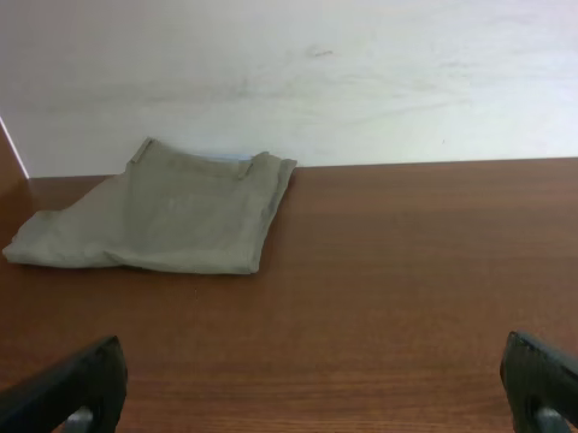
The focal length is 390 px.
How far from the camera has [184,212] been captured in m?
0.51

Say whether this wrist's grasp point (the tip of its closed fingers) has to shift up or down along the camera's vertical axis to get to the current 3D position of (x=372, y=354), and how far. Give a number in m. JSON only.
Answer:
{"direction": "down", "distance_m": 0.075}

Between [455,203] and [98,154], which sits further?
[98,154]

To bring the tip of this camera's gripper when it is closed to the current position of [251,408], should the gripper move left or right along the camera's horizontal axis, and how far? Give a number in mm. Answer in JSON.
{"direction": "left", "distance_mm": 33}

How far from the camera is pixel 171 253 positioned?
1.402 ft

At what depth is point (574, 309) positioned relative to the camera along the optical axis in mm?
314

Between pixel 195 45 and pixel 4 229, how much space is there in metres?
0.38

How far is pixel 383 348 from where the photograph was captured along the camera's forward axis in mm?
309

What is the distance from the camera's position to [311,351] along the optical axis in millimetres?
317

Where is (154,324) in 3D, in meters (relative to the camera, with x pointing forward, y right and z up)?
(0.370, -0.123, -0.100)

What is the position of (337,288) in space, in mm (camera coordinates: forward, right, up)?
(379, 48, -70)

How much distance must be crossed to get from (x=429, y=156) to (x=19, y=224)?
0.62m

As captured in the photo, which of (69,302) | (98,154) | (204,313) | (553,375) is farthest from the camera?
(98,154)

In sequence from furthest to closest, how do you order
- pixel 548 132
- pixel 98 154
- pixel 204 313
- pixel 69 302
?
pixel 98 154, pixel 548 132, pixel 69 302, pixel 204 313

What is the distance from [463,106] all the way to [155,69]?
466mm

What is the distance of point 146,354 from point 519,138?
1.876 feet

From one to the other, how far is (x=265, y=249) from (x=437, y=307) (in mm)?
202

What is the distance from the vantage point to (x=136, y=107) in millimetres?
647

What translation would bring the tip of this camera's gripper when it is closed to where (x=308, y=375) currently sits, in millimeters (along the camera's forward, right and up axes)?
(202, 9, -88)

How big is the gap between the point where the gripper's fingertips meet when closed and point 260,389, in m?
0.22

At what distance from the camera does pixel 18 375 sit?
338 mm

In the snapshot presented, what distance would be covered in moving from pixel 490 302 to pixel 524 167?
0.32 meters

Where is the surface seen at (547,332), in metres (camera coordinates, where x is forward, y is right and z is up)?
(0.298, 0.209, -0.094)

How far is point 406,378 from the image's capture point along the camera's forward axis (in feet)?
0.92

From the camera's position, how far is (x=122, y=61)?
613 mm

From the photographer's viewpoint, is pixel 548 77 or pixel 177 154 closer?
pixel 548 77

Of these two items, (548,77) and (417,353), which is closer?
(417,353)
